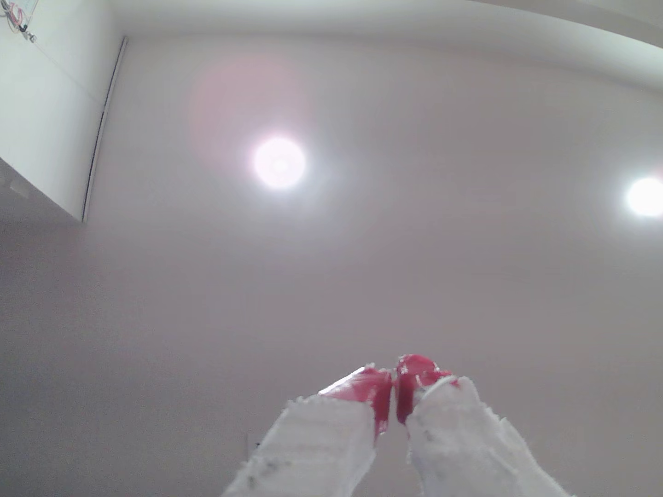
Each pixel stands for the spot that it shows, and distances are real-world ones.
spatial distance pixel x=175, y=286 to pixel x=272, y=172	1.4 feet.
pixel x=156, y=277 z distance from camera	5.2 feet.
depth reading for pixel x=272, y=172	5.3 feet.
camera-to-pixel x=49, y=455 distance	4.8 feet.
camera depth of pixel x=175, y=286	5.1 feet.
pixel x=160, y=426 range from camera	4.9 feet.
pixel x=374, y=202 camera distance	5.2 feet.
pixel x=111, y=457 camera distance	4.8 feet.
